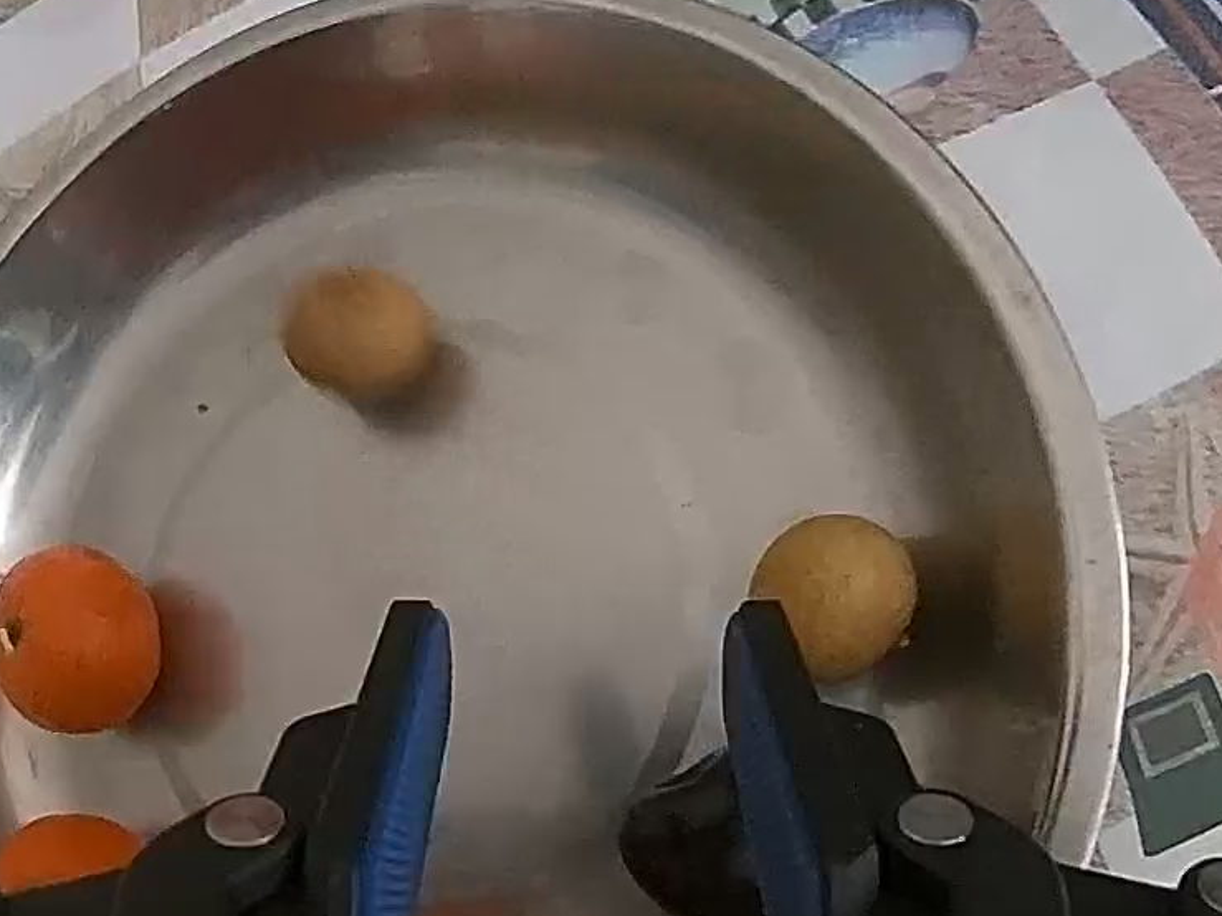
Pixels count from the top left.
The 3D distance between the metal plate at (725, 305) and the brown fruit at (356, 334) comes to 2.6 inches.
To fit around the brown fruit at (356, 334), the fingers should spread 1.1 inches.
